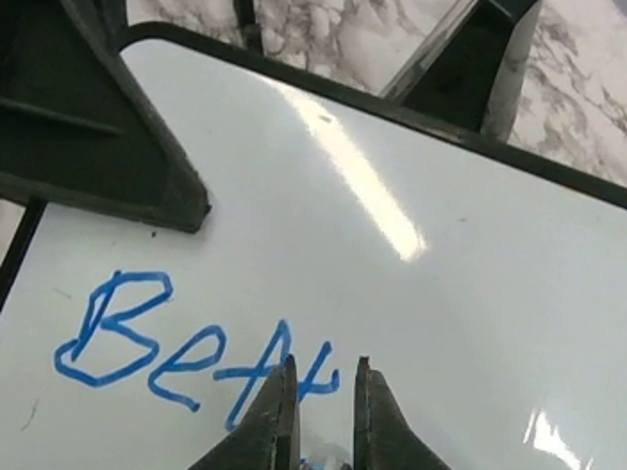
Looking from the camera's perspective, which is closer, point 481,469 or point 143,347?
point 481,469

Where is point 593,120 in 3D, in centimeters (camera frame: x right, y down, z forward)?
(25.9, -10.6, 64.0)

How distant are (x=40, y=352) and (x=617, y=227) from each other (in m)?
0.18

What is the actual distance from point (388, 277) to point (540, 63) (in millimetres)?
525

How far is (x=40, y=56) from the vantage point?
222 mm

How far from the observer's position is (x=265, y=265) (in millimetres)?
211

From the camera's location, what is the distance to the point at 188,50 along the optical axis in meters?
0.23

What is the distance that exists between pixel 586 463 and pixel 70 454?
5.88 inches

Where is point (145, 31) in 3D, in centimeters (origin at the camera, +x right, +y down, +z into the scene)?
(-5.3, -6.5, 23.3)

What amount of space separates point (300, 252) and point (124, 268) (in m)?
0.05

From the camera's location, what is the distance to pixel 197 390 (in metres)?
0.20

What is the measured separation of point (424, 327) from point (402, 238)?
0.089 ft

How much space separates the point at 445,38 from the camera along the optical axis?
453mm

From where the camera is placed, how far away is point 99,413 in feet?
0.68

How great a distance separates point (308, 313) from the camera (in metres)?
0.21

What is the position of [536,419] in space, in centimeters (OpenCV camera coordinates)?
(6.3, 5.2, 19.1)

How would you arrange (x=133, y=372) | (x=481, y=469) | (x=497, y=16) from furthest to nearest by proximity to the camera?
(x=497, y=16) > (x=133, y=372) > (x=481, y=469)

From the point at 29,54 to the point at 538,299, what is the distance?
170 millimetres

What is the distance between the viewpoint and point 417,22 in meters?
0.67

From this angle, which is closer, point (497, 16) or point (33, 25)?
point (33, 25)

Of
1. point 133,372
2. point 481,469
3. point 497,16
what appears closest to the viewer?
point 481,469

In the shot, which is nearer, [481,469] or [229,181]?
[481,469]

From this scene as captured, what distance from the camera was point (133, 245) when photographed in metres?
0.22
